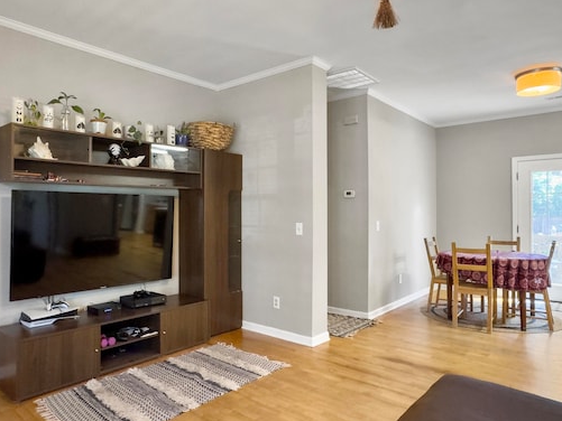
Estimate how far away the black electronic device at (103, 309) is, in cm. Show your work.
Edge pixels: (86, 311), (120, 305)
Real size ≈ 28.3 cm
Size in the image = √((120 - 86)² + (311 - 305)²) = 35 px
Focal length ≈ 400 px
Depth = focal length × real size / size in the image = 400 × 28.3 / 35 = 323.4 cm
